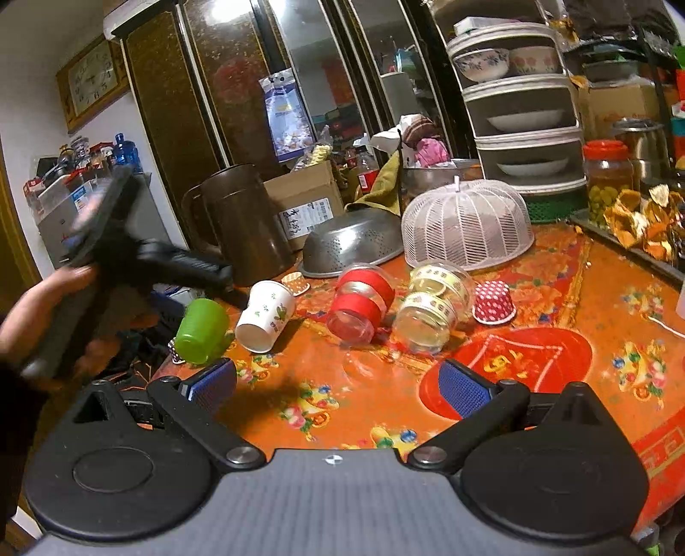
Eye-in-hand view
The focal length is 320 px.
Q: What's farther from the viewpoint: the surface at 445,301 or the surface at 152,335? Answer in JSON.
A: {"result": "surface at 152,335"}
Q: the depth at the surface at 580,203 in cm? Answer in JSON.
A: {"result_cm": 43.8}
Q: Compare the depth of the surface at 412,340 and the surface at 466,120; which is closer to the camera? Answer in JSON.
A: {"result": "surface at 412,340"}
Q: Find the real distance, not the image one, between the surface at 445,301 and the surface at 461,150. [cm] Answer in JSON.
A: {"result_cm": 110.7}
